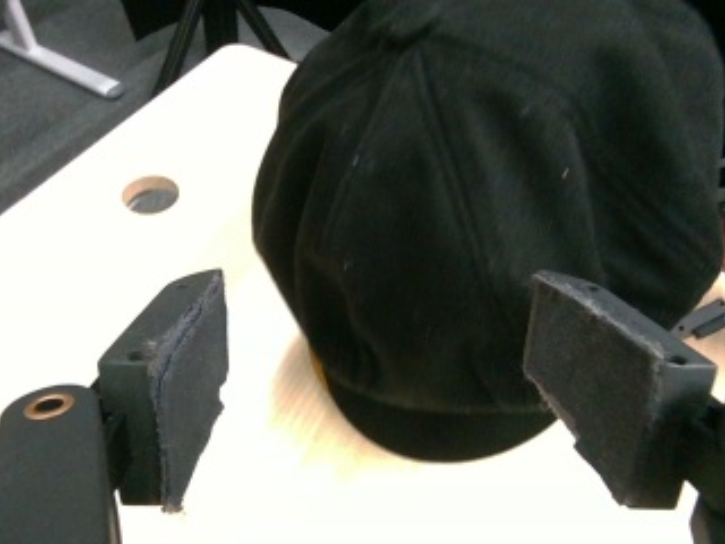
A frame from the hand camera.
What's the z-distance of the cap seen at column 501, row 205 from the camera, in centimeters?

16 centimeters

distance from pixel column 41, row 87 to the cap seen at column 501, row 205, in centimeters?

170 centimeters

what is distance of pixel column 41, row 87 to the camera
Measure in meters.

1.41 meters

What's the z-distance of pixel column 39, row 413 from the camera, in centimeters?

6 centimeters

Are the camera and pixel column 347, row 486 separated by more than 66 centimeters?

no

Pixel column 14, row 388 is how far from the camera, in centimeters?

31 centimeters

